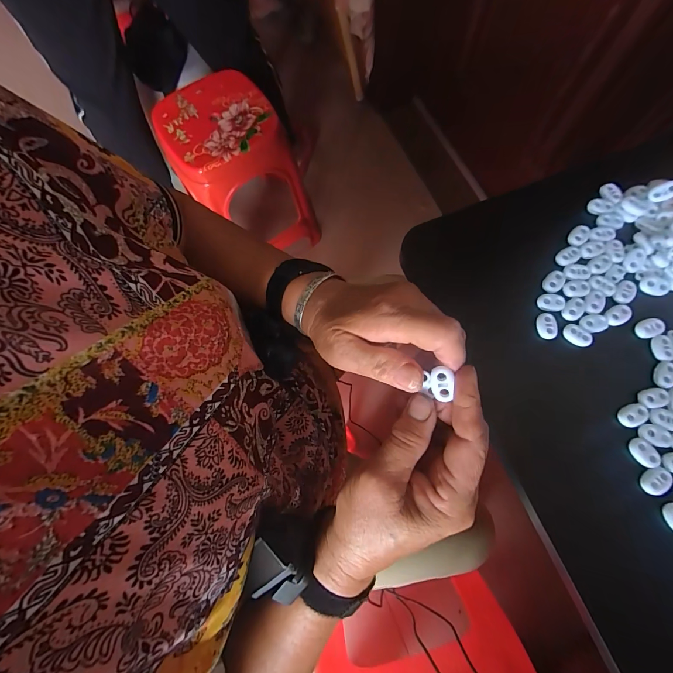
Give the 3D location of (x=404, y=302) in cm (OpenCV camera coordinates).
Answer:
(4.3, -2.1, 20.7)

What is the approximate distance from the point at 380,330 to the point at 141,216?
0.596ft

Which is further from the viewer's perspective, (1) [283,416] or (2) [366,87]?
(2) [366,87]

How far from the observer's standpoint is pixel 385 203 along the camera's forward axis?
127.1 centimetres

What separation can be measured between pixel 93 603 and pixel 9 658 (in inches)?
1.00

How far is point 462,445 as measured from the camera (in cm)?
18.4

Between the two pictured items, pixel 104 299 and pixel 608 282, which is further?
pixel 608 282

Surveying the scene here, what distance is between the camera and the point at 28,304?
0.481 feet

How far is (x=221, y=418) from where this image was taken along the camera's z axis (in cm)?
20.4

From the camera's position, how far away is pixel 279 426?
28.8 centimetres

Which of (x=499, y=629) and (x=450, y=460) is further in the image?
(x=499, y=629)

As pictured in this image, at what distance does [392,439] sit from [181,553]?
0.126 metres

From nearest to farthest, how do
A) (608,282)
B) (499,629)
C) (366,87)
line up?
(608,282) → (499,629) → (366,87)

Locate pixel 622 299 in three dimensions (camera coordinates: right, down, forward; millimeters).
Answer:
(246, -32, 283)

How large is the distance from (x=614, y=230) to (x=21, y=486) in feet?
1.467

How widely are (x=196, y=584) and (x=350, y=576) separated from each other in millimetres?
92

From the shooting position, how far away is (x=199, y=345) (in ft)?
0.670

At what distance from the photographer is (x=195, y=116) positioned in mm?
774

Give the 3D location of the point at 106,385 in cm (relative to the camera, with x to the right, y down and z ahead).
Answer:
(-11.5, 2.5, 16.3)

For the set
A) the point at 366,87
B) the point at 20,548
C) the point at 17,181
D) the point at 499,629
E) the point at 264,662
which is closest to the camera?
the point at 20,548

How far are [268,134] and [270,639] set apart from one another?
2.838ft

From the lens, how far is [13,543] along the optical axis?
0.413 ft

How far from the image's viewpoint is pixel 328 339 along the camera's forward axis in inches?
8.67
